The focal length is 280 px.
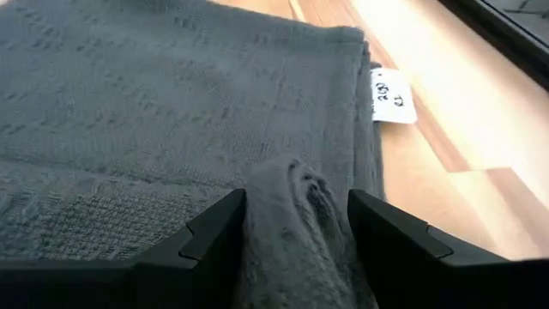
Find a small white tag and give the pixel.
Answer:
(392, 95)

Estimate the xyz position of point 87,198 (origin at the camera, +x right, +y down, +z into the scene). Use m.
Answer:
(-0.078, 0.018, 0.114)

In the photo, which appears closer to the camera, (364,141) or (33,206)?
(33,206)

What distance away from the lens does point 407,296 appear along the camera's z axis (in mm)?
68

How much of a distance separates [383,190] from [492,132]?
0.102 m

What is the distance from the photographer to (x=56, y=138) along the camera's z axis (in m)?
0.131

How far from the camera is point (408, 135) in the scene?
169mm

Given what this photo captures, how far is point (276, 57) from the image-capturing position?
7.83 inches

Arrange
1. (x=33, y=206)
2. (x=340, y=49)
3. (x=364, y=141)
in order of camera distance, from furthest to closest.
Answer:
(x=340, y=49) > (x=364, y=141) > (x=33, y=206)

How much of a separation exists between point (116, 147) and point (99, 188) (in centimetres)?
2.4

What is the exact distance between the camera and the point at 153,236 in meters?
0.108

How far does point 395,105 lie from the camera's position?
0.181 meters

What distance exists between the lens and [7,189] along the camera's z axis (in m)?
0.110

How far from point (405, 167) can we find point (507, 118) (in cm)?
10.6

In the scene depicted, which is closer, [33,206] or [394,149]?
[33,206]

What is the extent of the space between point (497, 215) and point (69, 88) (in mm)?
235

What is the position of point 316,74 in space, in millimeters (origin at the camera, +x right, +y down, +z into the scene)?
(28, -57, 194)

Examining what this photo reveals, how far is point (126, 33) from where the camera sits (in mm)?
183
